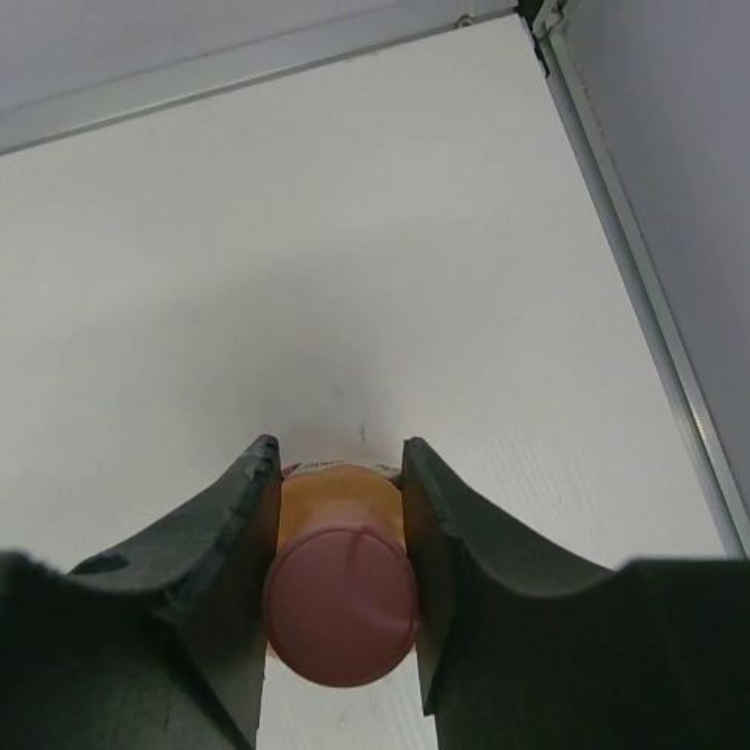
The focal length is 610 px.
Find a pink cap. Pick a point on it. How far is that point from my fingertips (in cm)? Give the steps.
Where the fingertips would meet: pixel (343, 451), depth: about 14.9 cm
Pink cap: pixel (341, 582), depth: about 10.8 cm
Ahead = object depth - fingertip depth = 10.8 - 14.9 = -4.1 cm
Right of the fingertips: about 0.0 cm
Down from the fingertips: about 1.8 cm
Total distance = sqrt(ahead^2 + right^2 + down^2) = sqrt((-4.1)^2 + 0.0^2 + 1.8^2) = 4.5 cm
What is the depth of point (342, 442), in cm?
31.9
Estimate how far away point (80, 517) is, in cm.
30.7
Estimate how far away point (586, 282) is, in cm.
33.7
